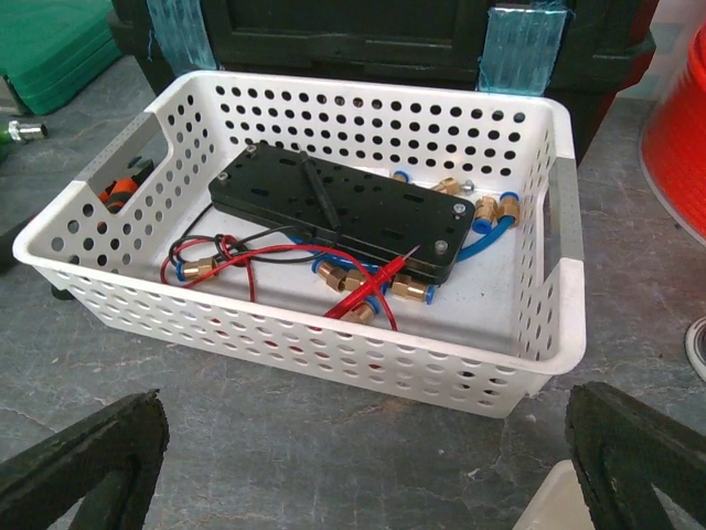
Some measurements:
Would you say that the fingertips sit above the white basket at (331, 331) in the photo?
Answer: No.
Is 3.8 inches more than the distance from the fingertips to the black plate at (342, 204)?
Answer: no
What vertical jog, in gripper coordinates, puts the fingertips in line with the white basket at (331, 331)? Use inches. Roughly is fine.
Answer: In the tool frame, the vertical correction needed to align with the white basket at (331, 331) is 2 inches down.
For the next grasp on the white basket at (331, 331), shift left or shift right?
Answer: Should be left.
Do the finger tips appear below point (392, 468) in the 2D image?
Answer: No.
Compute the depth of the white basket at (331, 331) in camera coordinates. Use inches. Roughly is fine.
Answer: The camera is 8 inches from the white basket at (331, 331).
